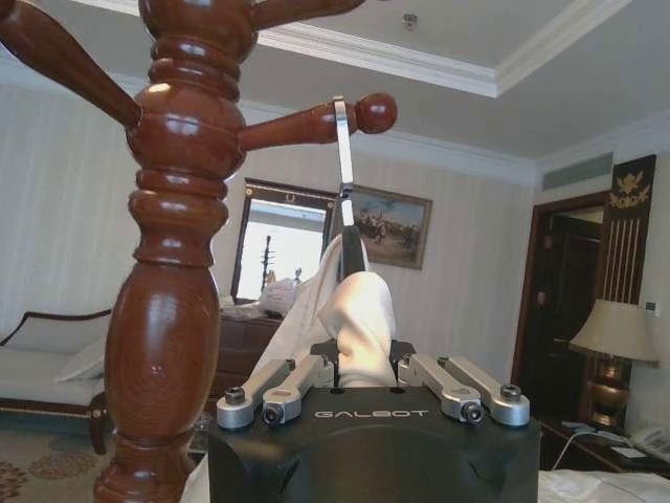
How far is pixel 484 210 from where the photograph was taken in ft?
12.135

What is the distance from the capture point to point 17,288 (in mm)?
3070

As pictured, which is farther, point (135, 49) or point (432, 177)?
point (432, 177)

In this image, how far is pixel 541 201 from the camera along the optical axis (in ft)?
11.972

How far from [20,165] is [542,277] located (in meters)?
4.339

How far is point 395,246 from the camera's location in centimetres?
354.5

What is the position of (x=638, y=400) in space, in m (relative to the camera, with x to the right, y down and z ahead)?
(1.791, 0.850, 2.427)

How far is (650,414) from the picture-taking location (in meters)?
2.342

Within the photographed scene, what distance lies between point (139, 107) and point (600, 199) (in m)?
3.412

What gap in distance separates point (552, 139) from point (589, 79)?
995 millimetres

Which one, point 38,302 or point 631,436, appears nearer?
point 631,436

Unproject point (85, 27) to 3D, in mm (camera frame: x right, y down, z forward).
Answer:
(-1540, -1409, 2505)

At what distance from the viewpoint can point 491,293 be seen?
3689 mm

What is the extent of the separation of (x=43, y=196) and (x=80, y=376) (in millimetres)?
1518

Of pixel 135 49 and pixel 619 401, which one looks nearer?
pixel 619 401

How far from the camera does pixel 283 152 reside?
11.108ft

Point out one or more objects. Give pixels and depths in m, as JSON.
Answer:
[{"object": "wooden stand", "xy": [179, 253], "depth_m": 0.292}]

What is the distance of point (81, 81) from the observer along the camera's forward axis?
23.2cm
